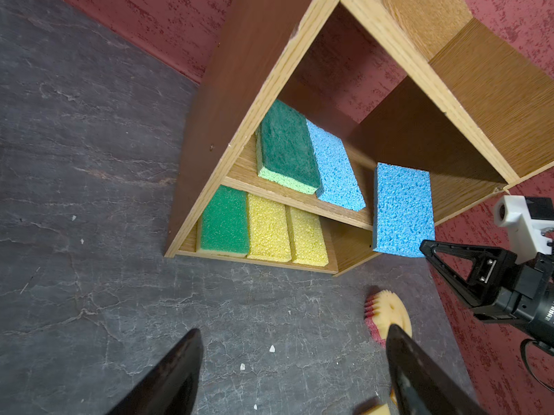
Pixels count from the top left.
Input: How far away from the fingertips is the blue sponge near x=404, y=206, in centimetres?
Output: approximately 28.3 cm
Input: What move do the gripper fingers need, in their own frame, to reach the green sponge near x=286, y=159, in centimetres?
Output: left 0.5 cm, up 2.0 cm, forward 17.5 cm
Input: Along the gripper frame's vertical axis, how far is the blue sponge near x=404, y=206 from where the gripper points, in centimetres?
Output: down 5.9 cm
